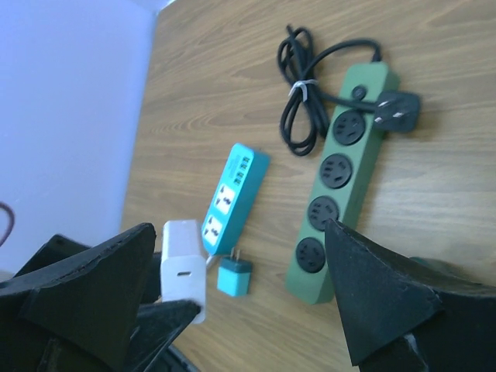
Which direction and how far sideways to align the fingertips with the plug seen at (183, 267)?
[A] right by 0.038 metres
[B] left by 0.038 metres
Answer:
[B] left by 0.038 metres
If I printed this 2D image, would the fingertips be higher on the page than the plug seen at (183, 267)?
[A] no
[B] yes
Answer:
[B] yes
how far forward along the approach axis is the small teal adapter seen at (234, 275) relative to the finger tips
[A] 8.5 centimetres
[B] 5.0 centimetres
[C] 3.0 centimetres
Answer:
[A] 8.5 centimetres
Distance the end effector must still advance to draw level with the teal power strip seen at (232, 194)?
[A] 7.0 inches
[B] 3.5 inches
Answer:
[A] 7.0 inches
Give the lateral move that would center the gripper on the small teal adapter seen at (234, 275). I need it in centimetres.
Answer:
Left by 1.4 centimetres
